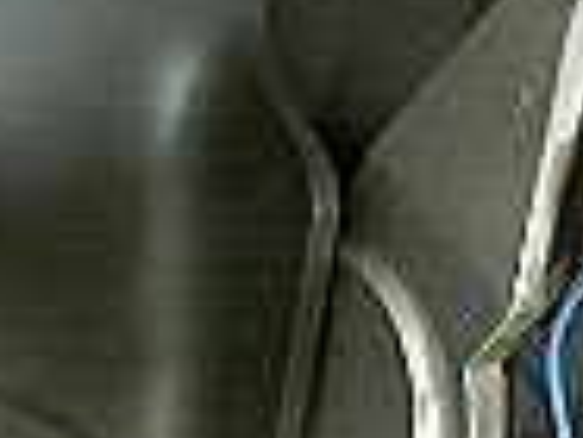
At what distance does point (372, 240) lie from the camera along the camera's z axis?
18.2 cm

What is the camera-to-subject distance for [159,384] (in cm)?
20.0

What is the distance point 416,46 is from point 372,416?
0.634ft

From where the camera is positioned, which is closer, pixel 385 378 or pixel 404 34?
pixel 385 378

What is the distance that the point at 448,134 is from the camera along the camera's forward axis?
0.168m

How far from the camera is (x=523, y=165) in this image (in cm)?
15.1

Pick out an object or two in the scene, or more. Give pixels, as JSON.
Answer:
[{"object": "blue cable", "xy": [561, 353]}]

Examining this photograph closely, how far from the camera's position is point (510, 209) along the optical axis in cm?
15.1

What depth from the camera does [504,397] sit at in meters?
0.161

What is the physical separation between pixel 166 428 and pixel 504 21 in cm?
17.4

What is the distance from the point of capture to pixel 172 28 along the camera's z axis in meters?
0.189

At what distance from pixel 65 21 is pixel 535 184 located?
0.139 metres

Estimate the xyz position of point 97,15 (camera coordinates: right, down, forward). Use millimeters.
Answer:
(-55, -58, 178)

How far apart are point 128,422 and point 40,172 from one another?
8.7 cm

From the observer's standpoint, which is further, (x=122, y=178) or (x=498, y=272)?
(x=122, y=178)

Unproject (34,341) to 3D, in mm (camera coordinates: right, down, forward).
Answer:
(-76, 37, 179)

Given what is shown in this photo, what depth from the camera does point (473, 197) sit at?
0.159 m

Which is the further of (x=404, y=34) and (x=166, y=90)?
(x=404, y=34)
